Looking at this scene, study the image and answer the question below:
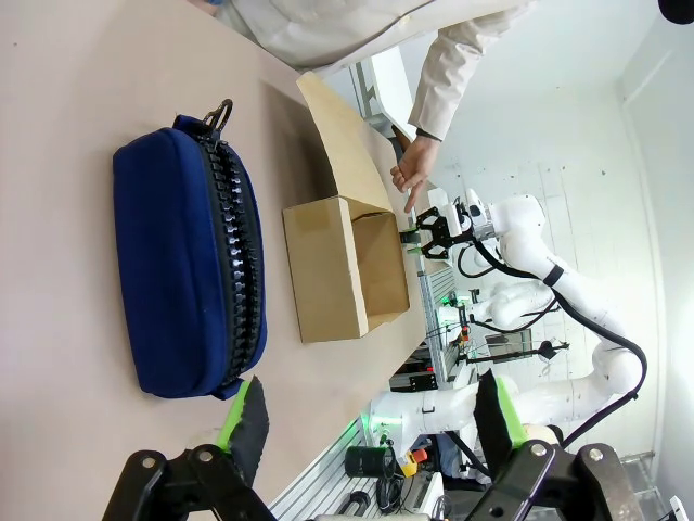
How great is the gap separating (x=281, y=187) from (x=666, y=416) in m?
4.123

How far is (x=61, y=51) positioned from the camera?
0.741ft

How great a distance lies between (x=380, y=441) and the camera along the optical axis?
967 mm

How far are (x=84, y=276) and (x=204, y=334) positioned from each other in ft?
0.351

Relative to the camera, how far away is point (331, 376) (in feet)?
1.896

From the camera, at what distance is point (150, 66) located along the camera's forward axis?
0.323 metres

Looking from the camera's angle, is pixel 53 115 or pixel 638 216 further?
pixel 638 216

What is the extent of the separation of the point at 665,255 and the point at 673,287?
28.8cm

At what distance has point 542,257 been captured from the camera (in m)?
0.845

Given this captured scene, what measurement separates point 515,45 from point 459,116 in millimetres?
1085

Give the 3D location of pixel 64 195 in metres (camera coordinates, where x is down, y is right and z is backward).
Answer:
(-0.052, -0.210, -0.235)

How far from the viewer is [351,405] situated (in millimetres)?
620

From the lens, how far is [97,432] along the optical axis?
0.228 m

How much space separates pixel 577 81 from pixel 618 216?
122.0 centimetres

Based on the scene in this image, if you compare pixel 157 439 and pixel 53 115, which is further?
pixel 157 439

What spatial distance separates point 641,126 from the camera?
99.49 inches

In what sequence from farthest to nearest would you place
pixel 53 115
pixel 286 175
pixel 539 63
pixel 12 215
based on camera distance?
1. pixel 539 63
2. pixel 286 175
3. pixel 53 115
4. pixel 12 215

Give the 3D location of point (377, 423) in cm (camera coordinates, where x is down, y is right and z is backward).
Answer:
(41.3, 8.0, -97.5)

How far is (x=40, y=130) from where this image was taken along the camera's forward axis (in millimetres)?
215

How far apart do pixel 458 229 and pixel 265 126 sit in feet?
1.709

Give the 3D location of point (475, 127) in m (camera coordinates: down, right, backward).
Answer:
(-1.247, 1.149, -3.256)

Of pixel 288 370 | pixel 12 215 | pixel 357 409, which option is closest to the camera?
pixel 12 215
